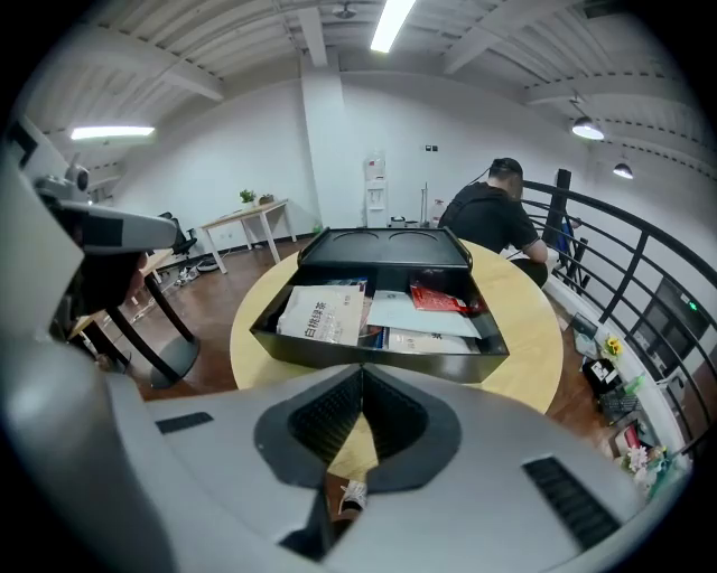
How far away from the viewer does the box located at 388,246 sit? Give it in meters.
0.249 meters
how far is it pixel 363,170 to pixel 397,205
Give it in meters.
0.765 meters
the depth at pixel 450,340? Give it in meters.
0.149 meters
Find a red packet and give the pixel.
439,298
